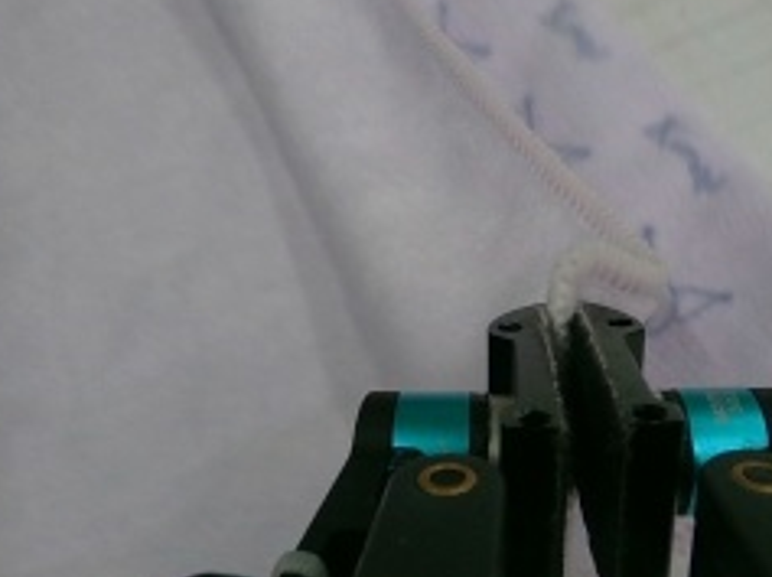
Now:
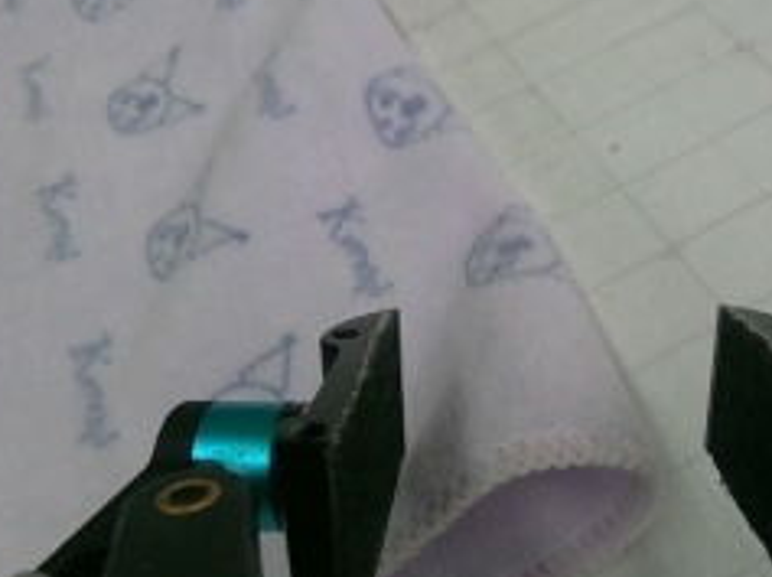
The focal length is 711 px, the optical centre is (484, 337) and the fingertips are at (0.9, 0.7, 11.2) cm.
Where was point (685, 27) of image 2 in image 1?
out of view
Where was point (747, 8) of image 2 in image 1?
out of view
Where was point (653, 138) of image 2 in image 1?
out of view
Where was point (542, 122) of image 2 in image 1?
[692, 130]
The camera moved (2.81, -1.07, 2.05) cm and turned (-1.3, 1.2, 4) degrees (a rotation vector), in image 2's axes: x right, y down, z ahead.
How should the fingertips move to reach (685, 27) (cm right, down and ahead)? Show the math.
Match in image 1: out of view, so can't triangulate
Depth ≈ 17.3 cm
Right of the camera = (x − centre x) × depth ÷ focal length = (685 − 484) × 17.3 ÷ 711 = 4.9 cm
Down from the camera = (y − centre y) × depth ÷ focal length = (27 − 337) × 17.3 ÷ 711 = -7.5 cm
From the fingertips = (right, down, depth) − fingertips = (4.9, -7.5, 17.3) − (0.9, 0.7, 11.2) = (4.0, -8.2, 6.1) cm
If I closed now, would that point be between the fingertips? no
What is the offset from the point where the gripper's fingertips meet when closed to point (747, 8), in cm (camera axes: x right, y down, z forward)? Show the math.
Match in image 1: out of view, so can't triangulate
Depth ≈ 17.2 cm
Right of the camera = (x − centre x) × depth ÷ focal length = (747 − 484) × 17.2 ÷ 711 = 6.4 cm
Down from the camera = (y − centre y) × depth ÷ focal length = (8 − 337) × 17.2 ÷ 711 = -8.0 cm
From the fingertips = (right, down, depth) − fingertips = (6.4, -8.0, 17.2) − (0.9, 0.7, 11.2) = (5.5, -8.7, 6.0) cm
If I closed now, would that point be between the fingertips? no
